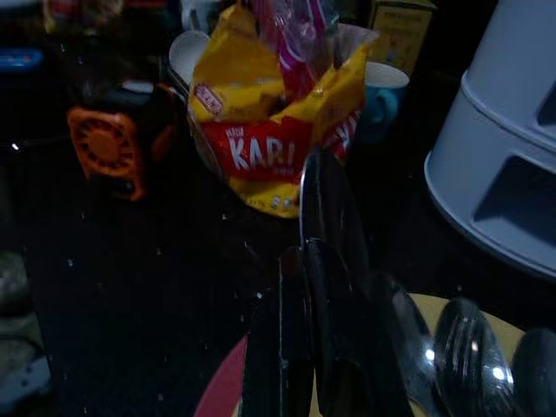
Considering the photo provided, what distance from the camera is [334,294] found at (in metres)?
0.076

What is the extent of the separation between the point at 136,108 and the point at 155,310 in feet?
0.527

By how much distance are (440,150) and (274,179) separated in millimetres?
168

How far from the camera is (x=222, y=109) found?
0.281 metres

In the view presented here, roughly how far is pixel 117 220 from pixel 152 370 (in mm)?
147

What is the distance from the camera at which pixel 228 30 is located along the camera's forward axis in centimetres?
27.1

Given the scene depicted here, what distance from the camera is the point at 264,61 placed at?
0.281m

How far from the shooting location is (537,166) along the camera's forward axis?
0.253 metres

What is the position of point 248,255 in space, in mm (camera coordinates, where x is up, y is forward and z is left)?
(-45, 293, 24)

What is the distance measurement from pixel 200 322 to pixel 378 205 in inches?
8.37

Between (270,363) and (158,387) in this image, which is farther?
(158,387)

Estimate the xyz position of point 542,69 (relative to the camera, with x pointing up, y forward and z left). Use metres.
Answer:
(0.086, 0.229, -0.173)

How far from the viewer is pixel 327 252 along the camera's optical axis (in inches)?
3.68

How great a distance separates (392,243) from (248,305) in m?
0.147

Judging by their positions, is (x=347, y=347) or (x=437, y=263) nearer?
(x=347, y=347)

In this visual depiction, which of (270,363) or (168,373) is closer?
(270,363)

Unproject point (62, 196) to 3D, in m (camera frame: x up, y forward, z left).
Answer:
(0.005, 0.327, 0.202)

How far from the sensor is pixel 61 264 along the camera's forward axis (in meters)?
0.268

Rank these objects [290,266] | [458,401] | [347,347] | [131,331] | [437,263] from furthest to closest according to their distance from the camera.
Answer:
1. [437,263]
2. [131,331]
3. [458,401]
4. [290,266]
5. [347,347]

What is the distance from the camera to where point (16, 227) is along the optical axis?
29.3cm

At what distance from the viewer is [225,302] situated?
0.834ft

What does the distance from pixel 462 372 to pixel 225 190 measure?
252mm

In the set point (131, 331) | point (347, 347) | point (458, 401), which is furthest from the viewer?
point (131, 331)
